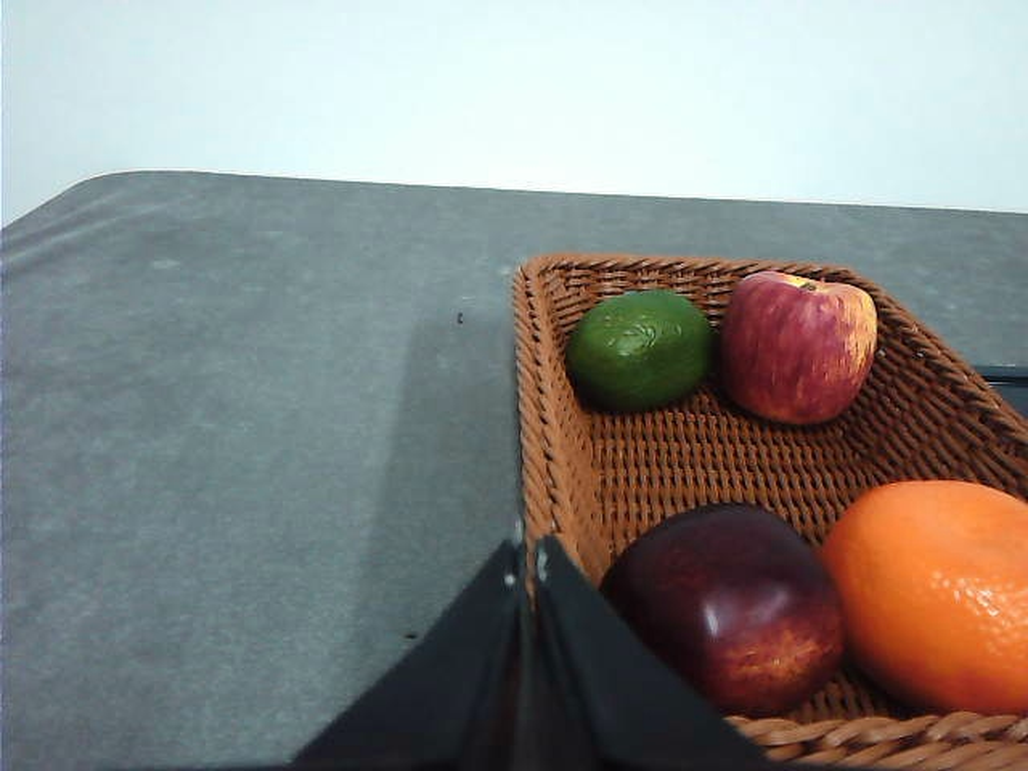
To get to the orange located at column 926, row 558, which way along the depth axis does the green fruit located at column 640, row 346 move, closer to the camera or farther from it?

closer

To reach the green fruit located at column 640, row 346, does the red-yellow apple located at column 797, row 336 need to go left or right, judging by the image?

left

Toward the orange located at column 926, row 558: must the basket located at column 604, row 474 shift left or right in the frame?

right

Is the width of the green fruit located at column 640, row 346 shorter than 0.1 m? Write 1 for yes and 0 for no.

1

Looking at the orange located at column 926, row 558, would the red-yellow apple have to come closer to the camera or go farther from it to end up there?

closer

To end up at the orange located at column 926, row 558, does the basket located at column 604, row 474 have to move farther from the camera or closer to it?

closer

